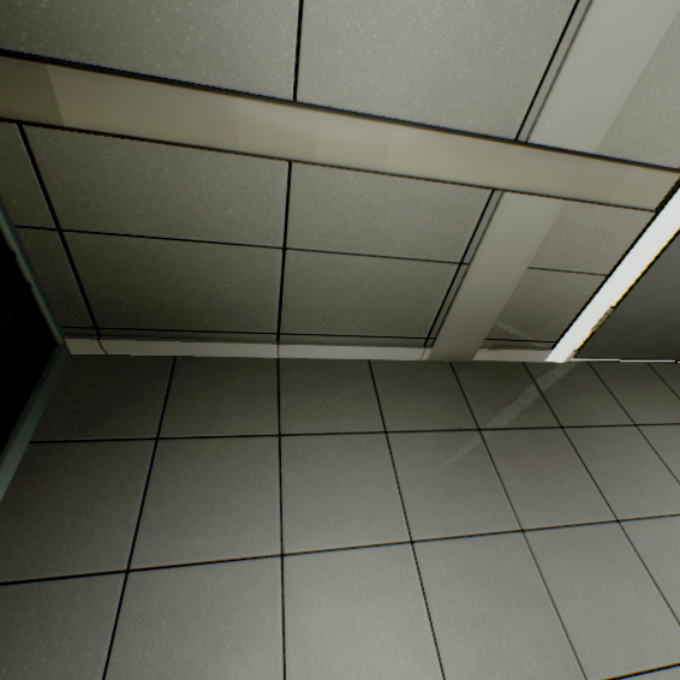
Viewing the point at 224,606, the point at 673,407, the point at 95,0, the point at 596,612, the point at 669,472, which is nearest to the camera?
the point at 95,0

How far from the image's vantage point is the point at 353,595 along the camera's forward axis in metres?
1.31

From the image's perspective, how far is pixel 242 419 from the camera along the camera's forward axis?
69.0 inches

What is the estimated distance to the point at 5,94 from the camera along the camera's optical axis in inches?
45.2

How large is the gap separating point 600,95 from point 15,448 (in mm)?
2443

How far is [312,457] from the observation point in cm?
167

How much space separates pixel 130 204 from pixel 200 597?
1375 millimetres

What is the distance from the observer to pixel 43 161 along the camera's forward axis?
1316 mm

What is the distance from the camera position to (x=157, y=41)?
1137 mm

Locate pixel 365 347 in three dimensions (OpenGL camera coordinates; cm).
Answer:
(14, -5, -209)

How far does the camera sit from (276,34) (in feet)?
3.78

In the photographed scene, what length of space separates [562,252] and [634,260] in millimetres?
410

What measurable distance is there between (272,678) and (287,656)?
66 millimetres

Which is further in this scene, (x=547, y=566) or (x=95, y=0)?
(x=547, y=566)

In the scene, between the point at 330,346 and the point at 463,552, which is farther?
the point at 330,346

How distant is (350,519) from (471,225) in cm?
133

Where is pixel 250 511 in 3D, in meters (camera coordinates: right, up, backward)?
(-0.34, -0.66, -1.47)

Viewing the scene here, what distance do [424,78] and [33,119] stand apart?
1.19 meters

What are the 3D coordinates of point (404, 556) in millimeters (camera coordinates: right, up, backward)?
(247, -828, -1424)

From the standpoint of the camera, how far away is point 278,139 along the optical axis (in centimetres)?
130

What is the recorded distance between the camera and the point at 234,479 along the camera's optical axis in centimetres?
155

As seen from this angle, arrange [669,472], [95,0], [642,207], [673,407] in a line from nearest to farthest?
[95,0], [642,207], [669,472], [673,407]

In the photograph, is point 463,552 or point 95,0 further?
point 463,552
